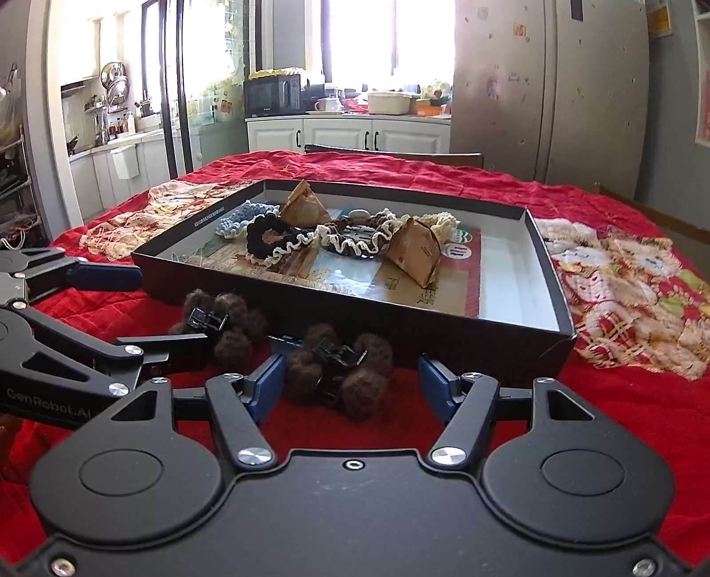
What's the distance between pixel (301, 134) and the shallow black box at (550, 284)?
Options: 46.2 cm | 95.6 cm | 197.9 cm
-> 197.9 cm
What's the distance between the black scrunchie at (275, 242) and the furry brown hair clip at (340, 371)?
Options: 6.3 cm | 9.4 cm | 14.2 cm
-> 14.2 cm
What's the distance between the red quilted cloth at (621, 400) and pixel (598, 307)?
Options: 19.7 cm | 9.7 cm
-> 9.7 cm
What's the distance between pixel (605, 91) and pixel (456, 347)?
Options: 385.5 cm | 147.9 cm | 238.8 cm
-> 147.9 cm
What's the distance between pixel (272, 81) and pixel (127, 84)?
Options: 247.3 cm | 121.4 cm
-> 247.3 cm
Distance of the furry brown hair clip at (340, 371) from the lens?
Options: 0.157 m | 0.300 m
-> 0.157 m
